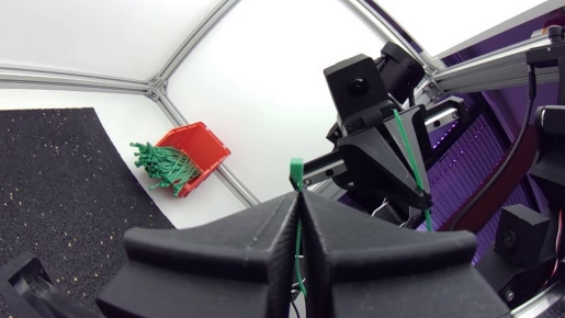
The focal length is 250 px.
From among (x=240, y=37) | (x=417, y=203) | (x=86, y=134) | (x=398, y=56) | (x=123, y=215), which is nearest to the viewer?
(x=417, y=203)

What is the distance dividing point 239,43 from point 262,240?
876mm

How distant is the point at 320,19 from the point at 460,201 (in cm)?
267.2

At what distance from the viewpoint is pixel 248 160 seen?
0.881 m

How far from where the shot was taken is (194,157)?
2.535 feet

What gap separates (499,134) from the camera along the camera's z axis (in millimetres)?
2034

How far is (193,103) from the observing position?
2.876 feet

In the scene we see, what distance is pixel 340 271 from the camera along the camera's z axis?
3.9 centimetres

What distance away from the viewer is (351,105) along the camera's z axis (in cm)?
19.9

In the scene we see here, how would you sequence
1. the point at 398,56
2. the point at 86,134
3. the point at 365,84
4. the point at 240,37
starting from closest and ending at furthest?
the point at 365,84, the point at 398,56, the point at 86,134, the point at 240,37

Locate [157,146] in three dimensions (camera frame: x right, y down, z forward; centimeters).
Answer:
(-29.3, -2.3, 53.1)

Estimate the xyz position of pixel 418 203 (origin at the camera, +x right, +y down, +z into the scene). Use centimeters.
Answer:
(7.1, 2.5, 11.6)

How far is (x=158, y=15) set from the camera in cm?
60.2

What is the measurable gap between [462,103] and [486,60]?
0.374m

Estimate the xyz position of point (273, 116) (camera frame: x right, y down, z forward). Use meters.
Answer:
(-0.030, -0.142, 0.834)

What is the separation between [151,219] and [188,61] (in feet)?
2.060

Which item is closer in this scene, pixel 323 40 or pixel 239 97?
pixel 323 40

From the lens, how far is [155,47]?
716 mm

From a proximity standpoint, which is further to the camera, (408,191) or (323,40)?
(323,40)

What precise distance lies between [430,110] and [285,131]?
0.667 metres

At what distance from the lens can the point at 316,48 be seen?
0.764 m

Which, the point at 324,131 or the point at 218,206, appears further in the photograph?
the point at 324,131

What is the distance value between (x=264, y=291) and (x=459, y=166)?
2962 millimetres
